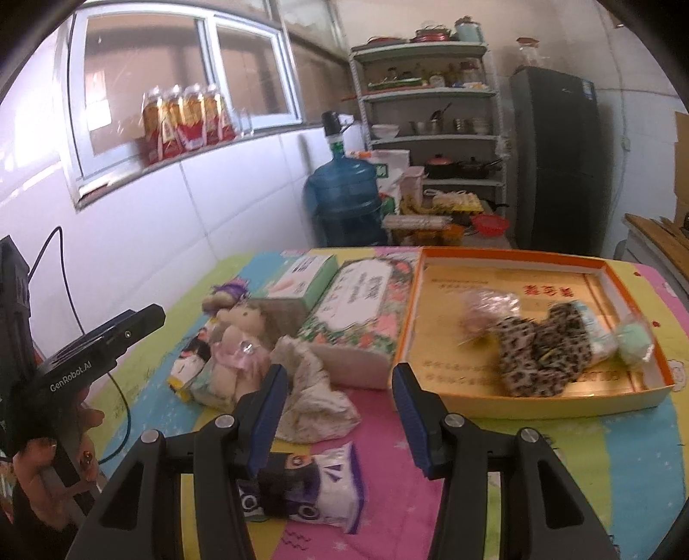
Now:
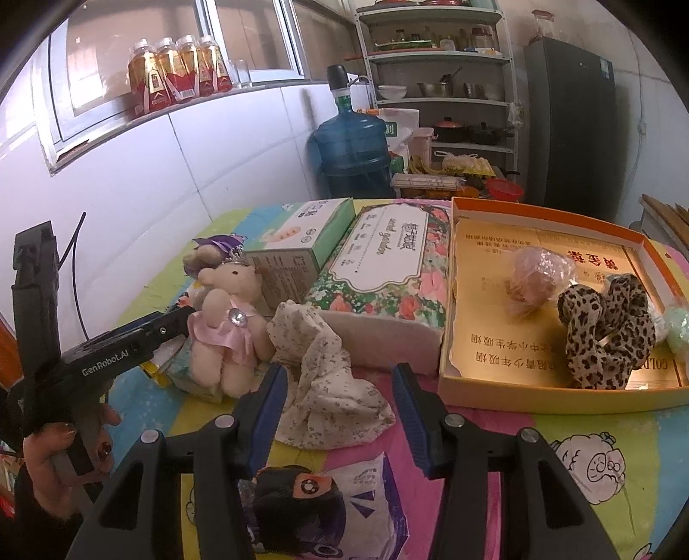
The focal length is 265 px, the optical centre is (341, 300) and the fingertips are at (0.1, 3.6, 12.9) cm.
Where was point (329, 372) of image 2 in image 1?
[313, 384]
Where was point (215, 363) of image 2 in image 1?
[232, 380]
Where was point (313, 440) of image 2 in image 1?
[301, 434]
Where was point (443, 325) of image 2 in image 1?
[391, 353]
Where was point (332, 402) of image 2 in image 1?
[314, 404]
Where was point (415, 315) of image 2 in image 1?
[370, 346]
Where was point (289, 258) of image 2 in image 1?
[285, 304]
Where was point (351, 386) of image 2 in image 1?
[328, 394]
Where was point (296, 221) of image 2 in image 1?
[291, 275]
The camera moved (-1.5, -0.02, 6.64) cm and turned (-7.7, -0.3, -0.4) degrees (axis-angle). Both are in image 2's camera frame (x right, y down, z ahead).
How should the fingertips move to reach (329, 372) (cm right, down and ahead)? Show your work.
In image 1: (313, 384)
Lens distortion: too large to triangulate
Depth by eye ~ 13.3 cm
Right of the camera = (x - centre x) * depth / focal length = (329 - 341) * 13.3 / 265 = -0.6 cm
Down from the camera = (y - centre y) * depth / focal length = (372 - 300) * 13.3 / 265 = 3.6 cm
From the fingertips = (right, down, depth) - fingertips = (-0.6, 3.6, 13.3) - (0.1, 3.6, 12.9) = (-0.7, 0.0, 0.4) cm
Would the fingertips close on that exact spot? yes
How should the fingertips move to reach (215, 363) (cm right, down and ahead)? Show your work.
In image 1: (232, 380)
Lens distortion: significant, but it mostly cancels in the depth
Corrected for the turn = (232, 380) rotated by (7.7, 0.3, 0.4) degrees = (236, 342)
Parallax in x = 236 - 215 = 21 px
Pixels from centre = 236 - 341 = -105 px
Depth = (focal length * move right - pixels from centre * move ahead) / parallax = (265 * (-1.5) - (-105) * 6.64) / 21 = (-397.5 - (-697.2)) / 21 = 299.7 / 21 = 14.3 cm
Right of the camera ~ -7.6 cm
Down from the camera ~ 3.7 cm
From the fingertips = (right, down, depth) - fingertips = (-7.6, 3.7, 14.3) - (0.1, 3.6, 12.9) = (-7.7, 0.1, 1.4) cm
Would the fingertips close on that exact spot? no
